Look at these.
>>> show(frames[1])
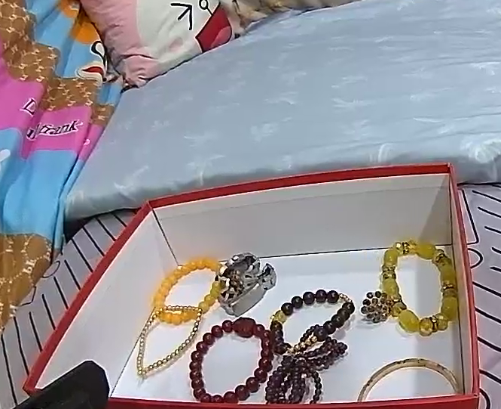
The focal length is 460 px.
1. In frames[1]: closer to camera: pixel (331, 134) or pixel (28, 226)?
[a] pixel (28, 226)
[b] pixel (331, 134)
[b] pixel (331, 134)
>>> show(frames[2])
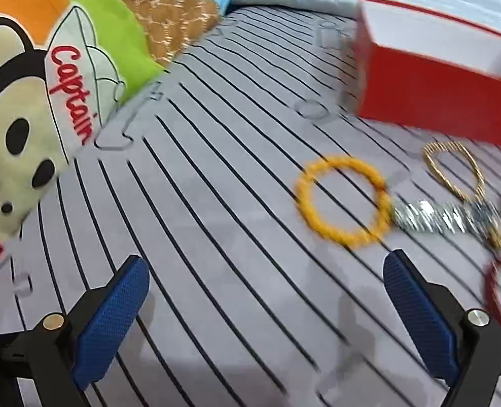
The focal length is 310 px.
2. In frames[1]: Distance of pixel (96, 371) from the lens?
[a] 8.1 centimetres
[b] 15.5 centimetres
[b] 15.5 centimetres
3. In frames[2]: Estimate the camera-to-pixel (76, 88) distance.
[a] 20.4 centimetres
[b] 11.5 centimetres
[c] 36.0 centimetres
[a] 20.4 centimetres
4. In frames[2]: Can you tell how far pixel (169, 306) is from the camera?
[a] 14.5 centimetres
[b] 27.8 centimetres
[a] 14.5 centimetres
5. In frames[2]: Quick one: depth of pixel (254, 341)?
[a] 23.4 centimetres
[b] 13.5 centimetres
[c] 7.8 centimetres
[b] 13.5 centimetres
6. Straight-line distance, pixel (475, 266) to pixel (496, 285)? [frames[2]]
1.9 centimetres.
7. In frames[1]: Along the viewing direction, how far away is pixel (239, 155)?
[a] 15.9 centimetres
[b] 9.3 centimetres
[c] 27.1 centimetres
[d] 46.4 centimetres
[d] 46.4 centimetres
